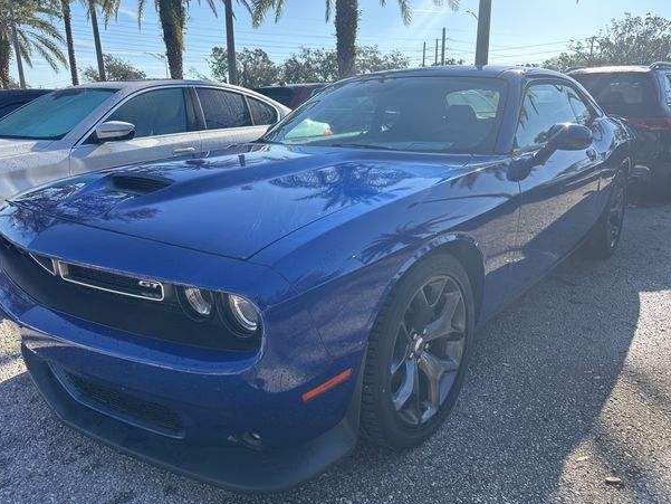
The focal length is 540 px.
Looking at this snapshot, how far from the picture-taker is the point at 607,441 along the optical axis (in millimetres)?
2237

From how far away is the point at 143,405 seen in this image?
1.77 m

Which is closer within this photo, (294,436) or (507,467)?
(294,436)

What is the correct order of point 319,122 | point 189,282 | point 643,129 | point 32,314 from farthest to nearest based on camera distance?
1. point 643,129
2. point 319,122
3. point 32,314
4. point 189,282

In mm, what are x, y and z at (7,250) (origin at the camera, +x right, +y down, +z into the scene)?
(-1388, -5, 2287)

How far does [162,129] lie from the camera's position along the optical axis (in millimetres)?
4923

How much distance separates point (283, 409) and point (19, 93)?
25.3 ft

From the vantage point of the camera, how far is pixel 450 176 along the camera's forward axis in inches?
90.3

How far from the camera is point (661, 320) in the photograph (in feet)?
11.2

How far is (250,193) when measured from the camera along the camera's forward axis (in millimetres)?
2080

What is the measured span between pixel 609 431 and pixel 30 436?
8.20 feet

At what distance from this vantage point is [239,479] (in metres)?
1.62

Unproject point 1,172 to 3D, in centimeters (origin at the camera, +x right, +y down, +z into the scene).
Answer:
(-229, -54, 371)

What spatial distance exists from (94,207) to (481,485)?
5.88ft

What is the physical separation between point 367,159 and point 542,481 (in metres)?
1.57

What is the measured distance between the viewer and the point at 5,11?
1698 cm

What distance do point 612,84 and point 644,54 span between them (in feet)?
82.3

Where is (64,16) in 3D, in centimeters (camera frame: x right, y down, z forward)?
(-1032, -897, 2049)

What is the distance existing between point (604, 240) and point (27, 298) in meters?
4.07

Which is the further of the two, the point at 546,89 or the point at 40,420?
the point at 546,89

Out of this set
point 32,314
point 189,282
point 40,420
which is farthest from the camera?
point 40,420

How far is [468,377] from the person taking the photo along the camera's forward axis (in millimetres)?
2756

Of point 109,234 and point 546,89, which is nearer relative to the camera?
point 109,234
